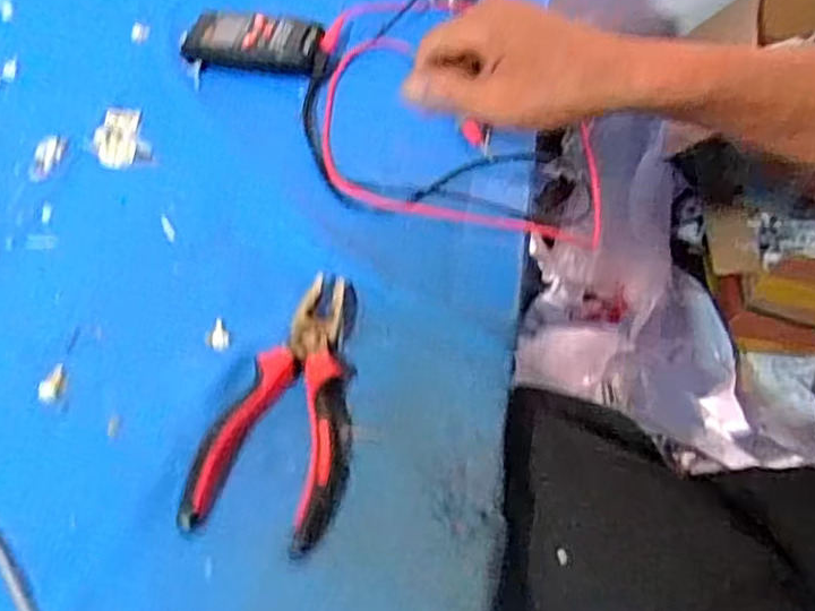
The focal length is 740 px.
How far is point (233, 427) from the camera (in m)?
0.41
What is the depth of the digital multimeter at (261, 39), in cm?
63.5
